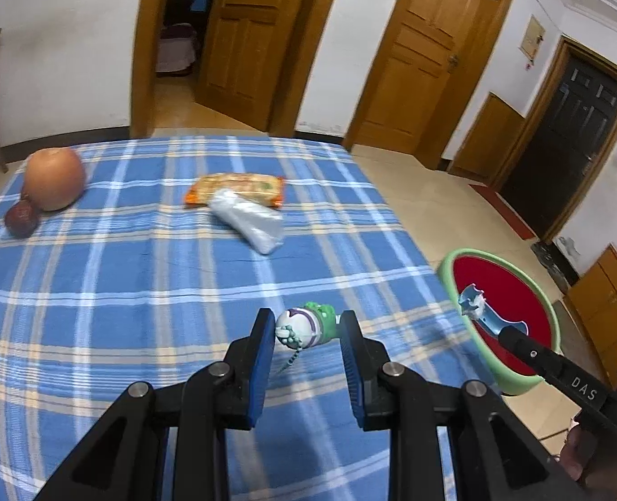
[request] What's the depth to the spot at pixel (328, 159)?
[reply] Depth: 39.7 cm.
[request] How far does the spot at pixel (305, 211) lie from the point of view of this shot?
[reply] Around 29.9 cm.
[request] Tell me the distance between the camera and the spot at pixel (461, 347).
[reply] Roughly 22.1 cm.
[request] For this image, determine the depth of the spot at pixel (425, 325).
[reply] It's 23.1 cm away.
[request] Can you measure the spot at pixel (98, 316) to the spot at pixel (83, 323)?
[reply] I'd say 1.4 cm.
